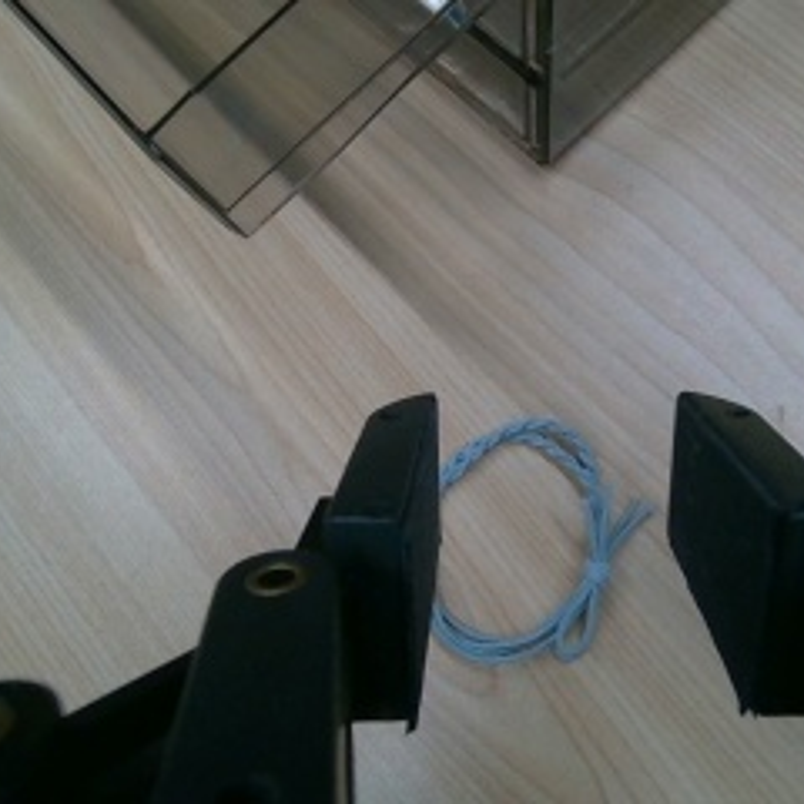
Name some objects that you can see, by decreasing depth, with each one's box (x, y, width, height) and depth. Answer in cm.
1. blue string bracelet: [432, 419, 221, 248]; 18.2 cm
2. glass box: [10, 0, 714, 234]; 11.7 cm

